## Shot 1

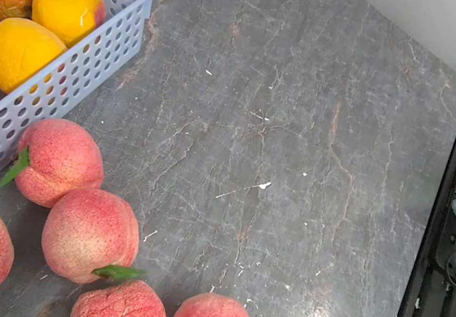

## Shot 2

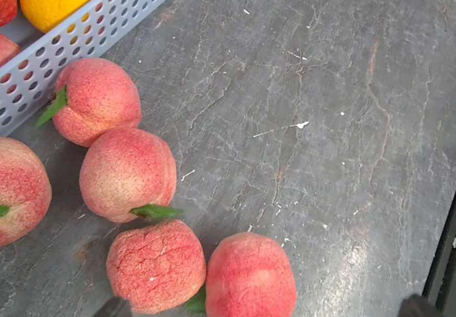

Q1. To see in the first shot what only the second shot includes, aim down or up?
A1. Down.

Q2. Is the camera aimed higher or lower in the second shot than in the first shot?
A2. Lower.

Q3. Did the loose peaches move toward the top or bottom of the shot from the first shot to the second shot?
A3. Top.

